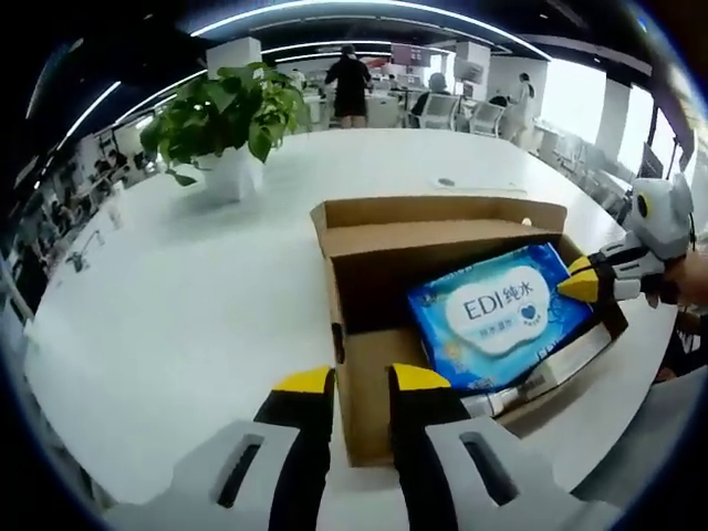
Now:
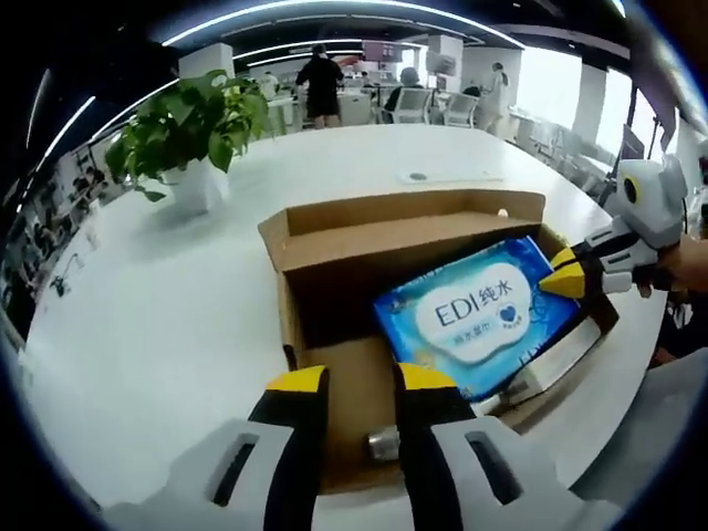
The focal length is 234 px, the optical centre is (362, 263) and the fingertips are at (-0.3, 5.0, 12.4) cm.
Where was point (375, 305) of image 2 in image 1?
[409, 297]
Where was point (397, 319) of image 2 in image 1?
[428, 311]
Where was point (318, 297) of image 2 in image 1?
[358, 285]
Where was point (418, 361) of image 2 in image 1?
[446, 351]
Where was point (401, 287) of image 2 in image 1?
[433, 281]
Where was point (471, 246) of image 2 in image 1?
[498, 248]
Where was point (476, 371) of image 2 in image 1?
[498, 362]
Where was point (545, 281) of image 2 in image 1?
[563, 284]
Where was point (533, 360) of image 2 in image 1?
[550, 356]
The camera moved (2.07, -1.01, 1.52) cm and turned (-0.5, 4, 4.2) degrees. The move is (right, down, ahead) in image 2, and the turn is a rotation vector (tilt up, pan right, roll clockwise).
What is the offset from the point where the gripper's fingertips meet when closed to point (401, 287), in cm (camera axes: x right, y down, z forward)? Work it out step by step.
Match in image 1: (433, 281)
Lens distortion: too large to triangulate
Depth ≈ 20.4 cm
Right of the camera = (x − centre x) × depth ÷ focal length = (401 − 362) × 20.4 ÷ 234 = 3.4 cm
Down from the camera = (y − centre y) × depth ÷ focal length = (287 − 263) × 20.4 ÷ 234 = 2.1 cm
From the fingertips = (right, down, depth) − fingertips = (3.4, 2.1, 20.4) − (-0.3, 5.0, 12.4) = (3.7, -2.9, 8.0) cm
Between the fingers? no
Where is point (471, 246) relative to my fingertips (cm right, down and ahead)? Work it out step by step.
Match in image 1: (498, 248)
Lens distortion: too large to triangulate
Depth ≈ 20.8 cm
Right of the camera ≈ 10.5 cm
Down from the camera ≈ -1.7 cm
From the fingertips = (right, down, depth) − fingertips = (10.5, -1.7, 20.8) − (-0.3, 5.0, 12.4) = (10.8, -6.7, 8.4) cm
Between the fingers? no
